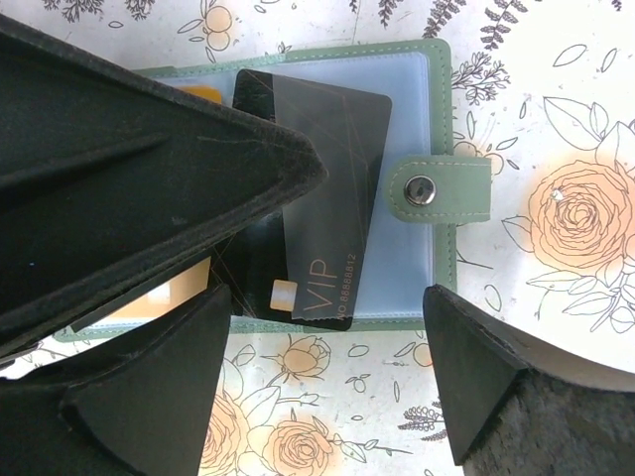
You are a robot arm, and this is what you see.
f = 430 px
camera depth of the surface at column 478, row 335	0.094 m
depth to the surface at column 290, row 438	0.172 m
the surface at column 196, row 379 distance from lens	0.111 m
the surface at column 203, row 213 depth estimate	0.091 m
